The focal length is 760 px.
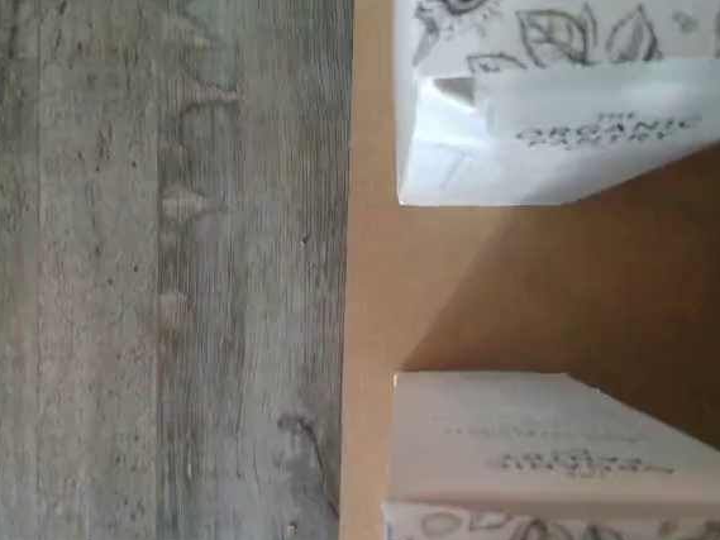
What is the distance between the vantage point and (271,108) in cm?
36.4

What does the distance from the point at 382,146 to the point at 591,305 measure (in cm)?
10.0

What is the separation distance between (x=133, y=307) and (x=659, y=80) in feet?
0.983

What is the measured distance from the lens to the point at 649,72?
10.5cm

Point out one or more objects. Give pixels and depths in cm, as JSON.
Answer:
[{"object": "tan board", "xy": [581, 295], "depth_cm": 28.6}]

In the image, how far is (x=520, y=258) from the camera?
0.946 ft

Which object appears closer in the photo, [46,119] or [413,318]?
[413,318]

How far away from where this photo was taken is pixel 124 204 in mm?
364

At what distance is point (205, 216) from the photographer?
364mm

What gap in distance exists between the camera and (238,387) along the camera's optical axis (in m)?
0.363

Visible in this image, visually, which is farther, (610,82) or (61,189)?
(61,189)

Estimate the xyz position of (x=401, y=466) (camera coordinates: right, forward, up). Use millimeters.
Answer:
(7, 128, -33)

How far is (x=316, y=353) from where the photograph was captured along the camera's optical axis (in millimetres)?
363

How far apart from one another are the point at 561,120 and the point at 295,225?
250mm

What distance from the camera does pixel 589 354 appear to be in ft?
0.938

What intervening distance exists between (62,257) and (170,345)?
2.53 inches

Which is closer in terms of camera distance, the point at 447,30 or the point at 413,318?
the point at 447,30

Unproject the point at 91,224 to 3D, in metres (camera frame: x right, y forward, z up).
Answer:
(-0.125, 0.364, 0.021)
